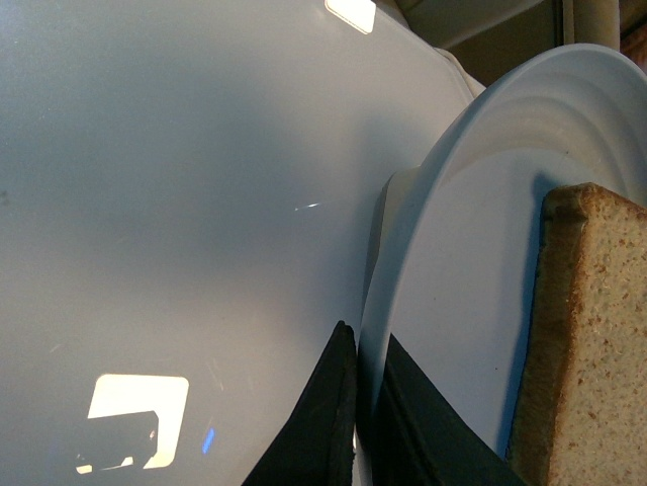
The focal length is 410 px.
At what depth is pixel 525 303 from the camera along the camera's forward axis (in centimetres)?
14.5

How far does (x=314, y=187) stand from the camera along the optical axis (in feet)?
1.413

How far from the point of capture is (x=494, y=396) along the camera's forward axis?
13.9 cm

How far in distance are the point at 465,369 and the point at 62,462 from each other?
293mm

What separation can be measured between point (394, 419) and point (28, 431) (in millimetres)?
305

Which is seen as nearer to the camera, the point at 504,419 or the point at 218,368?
the point at 504,419

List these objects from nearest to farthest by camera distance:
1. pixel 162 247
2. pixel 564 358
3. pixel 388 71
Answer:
pixel 564 358, pixel 162 247, pixel 388 71

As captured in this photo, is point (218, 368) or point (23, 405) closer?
point (23, 405)

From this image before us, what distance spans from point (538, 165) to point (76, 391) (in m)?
0.321

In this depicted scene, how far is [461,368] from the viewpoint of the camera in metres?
0.130

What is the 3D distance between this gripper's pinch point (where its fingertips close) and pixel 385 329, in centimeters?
1.9

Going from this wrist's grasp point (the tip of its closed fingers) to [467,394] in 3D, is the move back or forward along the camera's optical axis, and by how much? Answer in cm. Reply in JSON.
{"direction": "forward", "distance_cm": 3.0}

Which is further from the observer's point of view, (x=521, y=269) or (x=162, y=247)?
(x=162, y=247)

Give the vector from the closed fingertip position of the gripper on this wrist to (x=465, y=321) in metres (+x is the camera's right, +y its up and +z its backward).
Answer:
(0.037, -0.002, -0.028)

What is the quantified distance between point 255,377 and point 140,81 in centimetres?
27.6

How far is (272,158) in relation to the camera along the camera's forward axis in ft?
1.330

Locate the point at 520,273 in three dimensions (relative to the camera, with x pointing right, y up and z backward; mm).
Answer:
(70, -9, -143)

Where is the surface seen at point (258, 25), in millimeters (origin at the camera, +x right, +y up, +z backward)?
(-67, 229, -412)

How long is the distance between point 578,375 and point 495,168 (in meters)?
0.076

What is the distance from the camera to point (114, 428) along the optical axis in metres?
0.299

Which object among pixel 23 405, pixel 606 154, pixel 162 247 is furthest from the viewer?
pixel 162 247

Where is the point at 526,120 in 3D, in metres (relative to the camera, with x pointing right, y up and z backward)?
(0.070, 0.044, -0.138)

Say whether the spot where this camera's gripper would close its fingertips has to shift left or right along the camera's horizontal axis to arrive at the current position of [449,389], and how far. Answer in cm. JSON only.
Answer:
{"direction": "right", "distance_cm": 3.1}

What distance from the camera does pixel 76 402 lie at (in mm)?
287

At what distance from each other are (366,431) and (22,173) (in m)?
0.309

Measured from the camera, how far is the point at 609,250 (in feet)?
0.481

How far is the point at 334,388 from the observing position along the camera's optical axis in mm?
75
